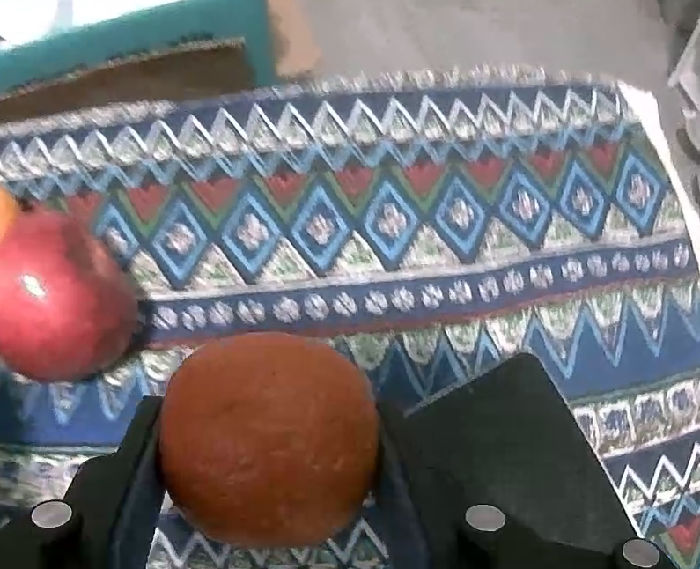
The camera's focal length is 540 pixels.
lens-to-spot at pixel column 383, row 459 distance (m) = 0.099
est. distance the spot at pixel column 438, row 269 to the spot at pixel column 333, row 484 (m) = 0.187
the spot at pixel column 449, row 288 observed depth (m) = 0.263
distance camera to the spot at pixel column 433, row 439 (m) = 0.225
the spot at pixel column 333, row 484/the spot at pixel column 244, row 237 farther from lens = spot at pixel column 244, row 237
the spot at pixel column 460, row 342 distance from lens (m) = 0.252
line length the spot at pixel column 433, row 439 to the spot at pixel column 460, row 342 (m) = 0.050
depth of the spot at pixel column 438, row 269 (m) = 0.266
